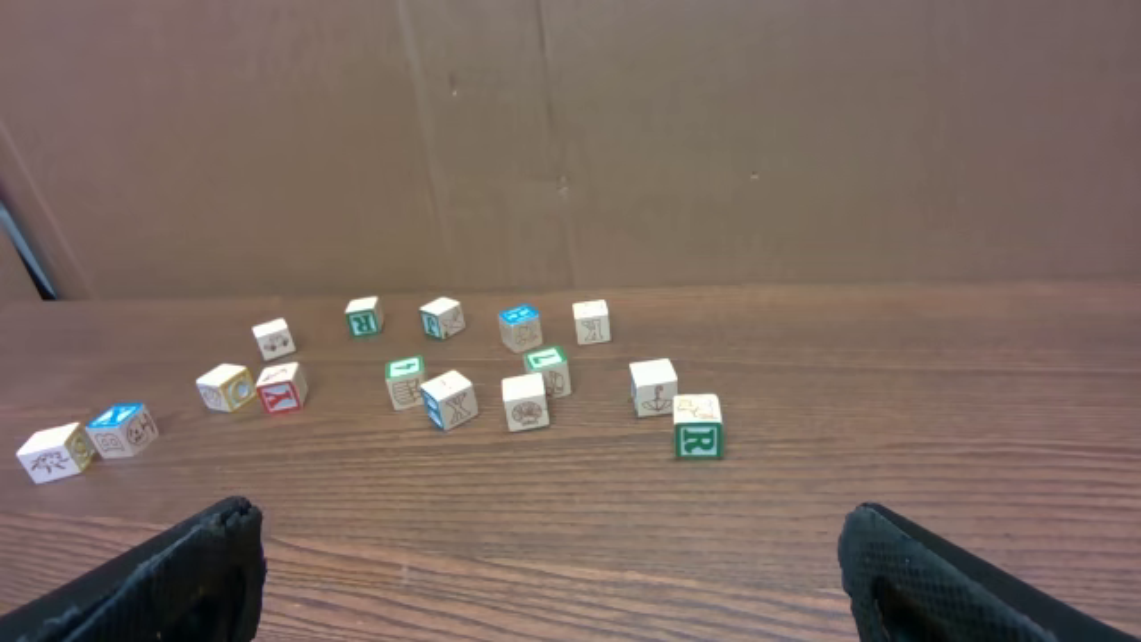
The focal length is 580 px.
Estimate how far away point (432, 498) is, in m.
0.370
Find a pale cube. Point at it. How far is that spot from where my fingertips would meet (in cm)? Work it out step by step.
Where the fingertips would meet: at (564, 531), depth ≈ 9.5 cm
Pale cube: at (525, 389), depth ≈ 41.4 cm
Forward = object depth − fingertip depth = 41.4 − 9.5 = 31.9 cm
Right of the fingertips ≈ -2.9 cm
Down from the fingertips ≈ 1.6 cm
Total distance = √(forward² + right² + down²) = √(31.9² + (-2.9)² + 1.6²) = 32.1 cm
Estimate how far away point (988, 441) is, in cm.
35.4
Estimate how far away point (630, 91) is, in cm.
54.2
